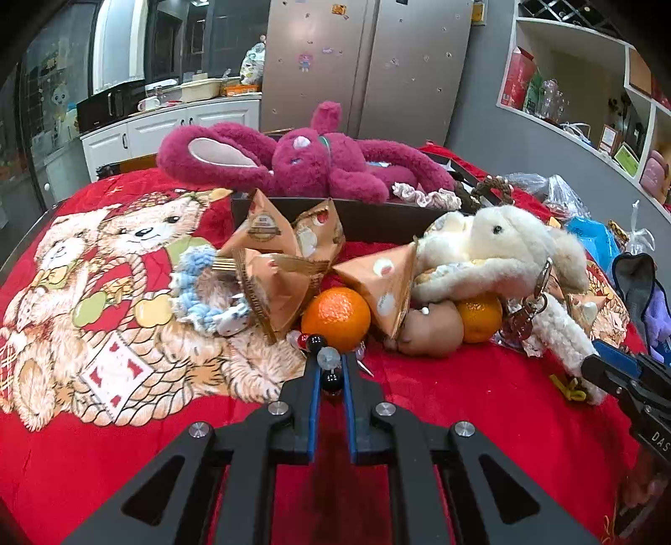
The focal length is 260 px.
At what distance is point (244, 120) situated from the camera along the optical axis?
3.962 ft

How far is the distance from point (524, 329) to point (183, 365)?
21.7 cm

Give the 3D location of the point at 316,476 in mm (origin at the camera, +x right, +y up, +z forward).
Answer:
(-6, -87, 97)

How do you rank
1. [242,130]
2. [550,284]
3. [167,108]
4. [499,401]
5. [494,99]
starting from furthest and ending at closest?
[167,108] > [494,99] > [242,130] > [550,284] > [499,401]

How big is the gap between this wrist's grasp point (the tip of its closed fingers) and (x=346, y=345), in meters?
0.011

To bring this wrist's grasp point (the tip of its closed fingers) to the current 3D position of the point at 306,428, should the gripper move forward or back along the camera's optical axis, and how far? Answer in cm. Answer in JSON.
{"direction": "back", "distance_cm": 5.7}

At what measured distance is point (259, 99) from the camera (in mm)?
1135

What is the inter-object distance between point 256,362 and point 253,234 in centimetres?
7.7

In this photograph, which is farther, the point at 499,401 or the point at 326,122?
the point at 326,122

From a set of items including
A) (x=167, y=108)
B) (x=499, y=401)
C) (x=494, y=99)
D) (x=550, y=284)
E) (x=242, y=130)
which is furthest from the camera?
(x=167, y=108)

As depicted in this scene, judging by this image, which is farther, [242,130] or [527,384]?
[242,130]

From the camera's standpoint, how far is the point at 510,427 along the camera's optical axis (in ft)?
0.376

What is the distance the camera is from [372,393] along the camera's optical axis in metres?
0.090

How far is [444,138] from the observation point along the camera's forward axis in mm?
1056

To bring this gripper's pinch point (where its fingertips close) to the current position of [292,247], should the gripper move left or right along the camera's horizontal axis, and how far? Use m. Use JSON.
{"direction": "left", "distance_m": 0.024}

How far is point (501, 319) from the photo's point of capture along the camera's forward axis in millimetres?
145

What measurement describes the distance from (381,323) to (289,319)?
50 mm

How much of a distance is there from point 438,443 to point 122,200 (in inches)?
15.55

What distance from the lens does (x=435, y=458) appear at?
0.209 ft

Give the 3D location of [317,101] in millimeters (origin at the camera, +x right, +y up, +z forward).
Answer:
(-54, 807, 891)

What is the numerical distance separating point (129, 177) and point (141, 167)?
0.139 meters

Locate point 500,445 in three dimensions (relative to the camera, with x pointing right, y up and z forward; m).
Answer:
(0.102, -0.093, 0.107)

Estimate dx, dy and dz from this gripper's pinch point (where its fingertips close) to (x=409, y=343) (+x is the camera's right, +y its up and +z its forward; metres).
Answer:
(0.045, 0.004, 0.007)

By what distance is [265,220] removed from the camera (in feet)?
0.501

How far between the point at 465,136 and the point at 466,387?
51.47 inches

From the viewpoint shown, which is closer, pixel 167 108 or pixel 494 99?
pixel 494 99

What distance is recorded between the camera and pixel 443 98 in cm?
89.2
